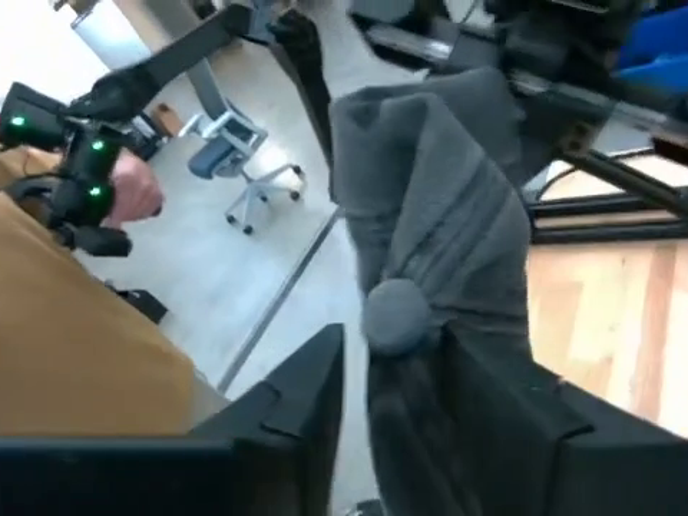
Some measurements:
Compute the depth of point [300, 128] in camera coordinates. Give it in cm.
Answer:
approx. 457.6 centimetres
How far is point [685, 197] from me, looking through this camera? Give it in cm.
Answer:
approx. 52.3 centimetres
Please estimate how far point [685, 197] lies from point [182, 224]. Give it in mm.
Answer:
approx. 4366 millimetres
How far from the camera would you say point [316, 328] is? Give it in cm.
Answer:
approx. 228.3 centimetres
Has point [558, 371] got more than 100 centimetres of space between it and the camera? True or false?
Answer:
false
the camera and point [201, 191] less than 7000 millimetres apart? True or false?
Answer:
true
